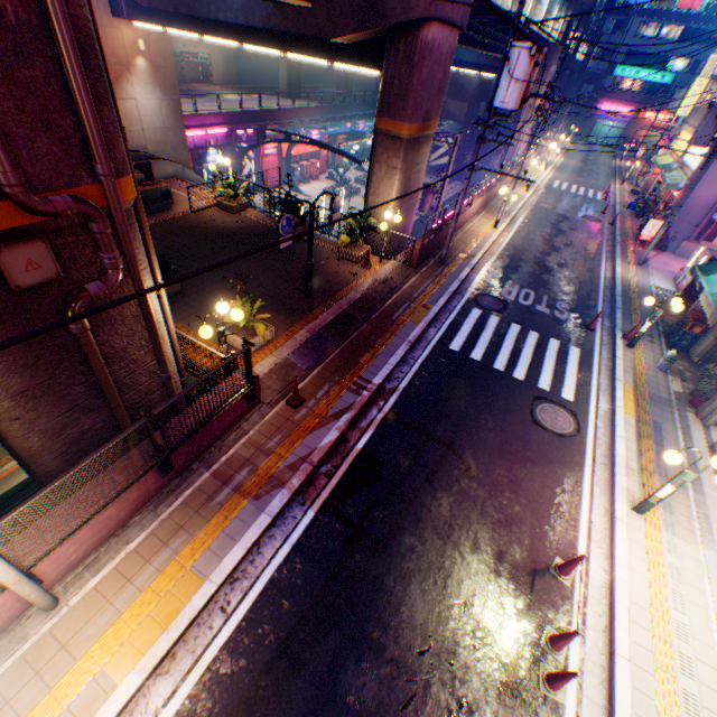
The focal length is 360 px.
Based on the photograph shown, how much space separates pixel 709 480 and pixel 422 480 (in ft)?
24.7

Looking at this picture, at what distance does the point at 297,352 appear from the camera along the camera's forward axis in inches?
409

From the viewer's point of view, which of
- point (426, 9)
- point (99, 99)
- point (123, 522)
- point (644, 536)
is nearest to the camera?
point (99, 99)

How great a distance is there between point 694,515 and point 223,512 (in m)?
10.5

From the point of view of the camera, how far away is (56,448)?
251 inches

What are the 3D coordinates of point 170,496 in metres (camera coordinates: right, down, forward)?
(-3.66, 2.70, 7.00)

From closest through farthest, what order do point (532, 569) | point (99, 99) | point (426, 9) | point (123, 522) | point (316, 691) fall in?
point (99, 99)
point (316, 691)
point (123, 522)
point (532, 569)
point (426, 9)

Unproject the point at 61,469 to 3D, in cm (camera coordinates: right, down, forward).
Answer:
(-553, 207, 666)

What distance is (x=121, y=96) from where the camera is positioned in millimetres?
19719

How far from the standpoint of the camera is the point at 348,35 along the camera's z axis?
12039 mm

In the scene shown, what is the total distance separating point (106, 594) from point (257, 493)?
2712 mm

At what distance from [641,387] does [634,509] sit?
17.1ft

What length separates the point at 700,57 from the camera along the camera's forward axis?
48969 millimetres

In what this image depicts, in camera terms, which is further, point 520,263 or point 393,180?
point 520,263

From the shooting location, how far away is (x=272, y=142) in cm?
2928

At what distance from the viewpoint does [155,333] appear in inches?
267

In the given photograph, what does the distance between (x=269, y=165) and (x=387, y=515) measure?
38.6m

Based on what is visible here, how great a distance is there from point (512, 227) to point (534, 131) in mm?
7983

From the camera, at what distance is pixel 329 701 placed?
5.31 meters

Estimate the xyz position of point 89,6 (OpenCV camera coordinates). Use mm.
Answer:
(-3491, -4565, 4645)

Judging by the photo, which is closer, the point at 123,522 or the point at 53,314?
the point at 53,314

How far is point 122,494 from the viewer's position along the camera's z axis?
5.85 m

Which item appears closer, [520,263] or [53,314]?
[53,314]
